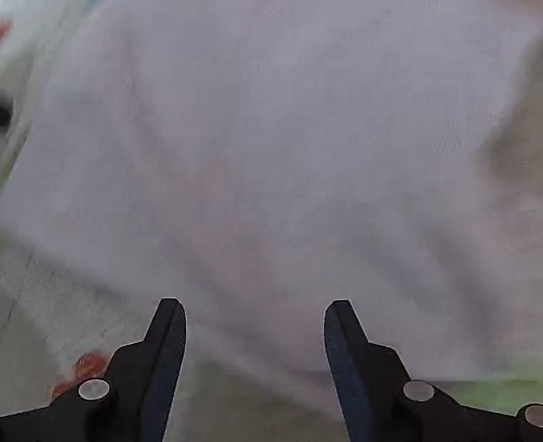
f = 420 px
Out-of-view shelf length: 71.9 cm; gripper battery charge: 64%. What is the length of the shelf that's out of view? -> 71.9 cm
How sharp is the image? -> Blurry, especially the background
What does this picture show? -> Two dark gripper fingers are in front of a pale, crumpled cloth that lies over a patterned surface.
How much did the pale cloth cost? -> The photo can't tell me what the cloth cost.
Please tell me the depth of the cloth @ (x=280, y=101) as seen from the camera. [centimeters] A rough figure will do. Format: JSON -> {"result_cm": 18}
